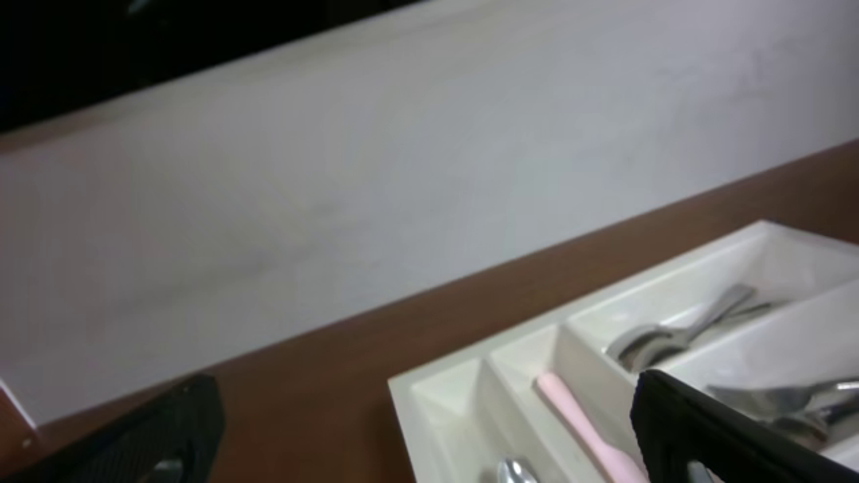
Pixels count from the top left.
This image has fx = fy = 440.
How far do I need to slide sideways to line up with the pink handle? Should be 13.5 cm to the right.
How far is the pink handle displaced vertically from the end effector's aim, in the end effector frame? 21.0 cm down relative to the gripper axis.
